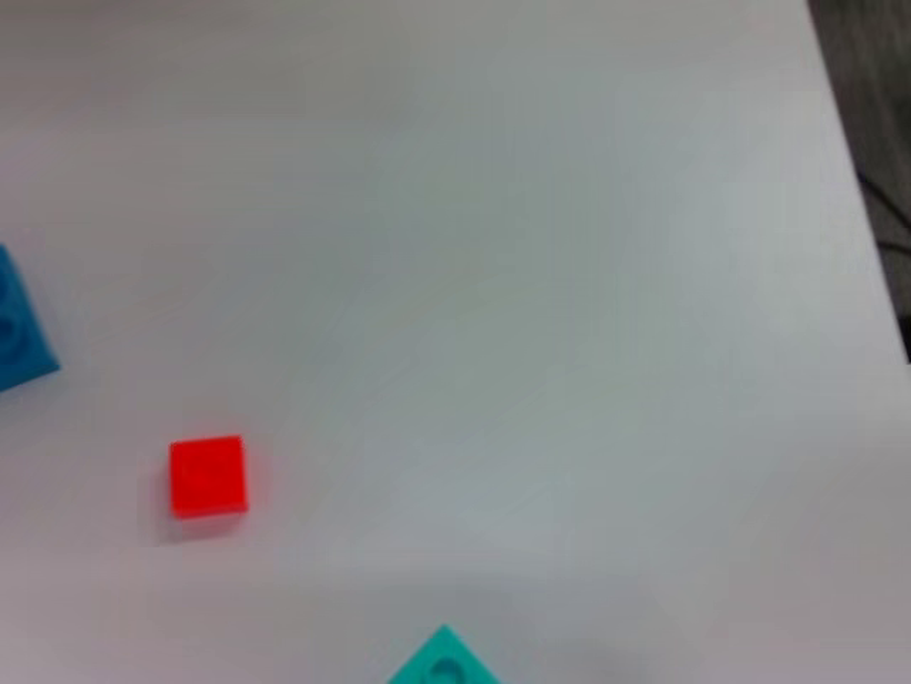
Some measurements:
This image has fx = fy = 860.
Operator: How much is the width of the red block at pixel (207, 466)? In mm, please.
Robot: ~15 mm
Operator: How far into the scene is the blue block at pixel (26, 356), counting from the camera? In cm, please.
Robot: ~19.8 cm
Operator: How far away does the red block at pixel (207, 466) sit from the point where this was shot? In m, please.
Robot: ~0.194 m
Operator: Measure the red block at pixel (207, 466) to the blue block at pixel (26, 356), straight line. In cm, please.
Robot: ~4.9 cm
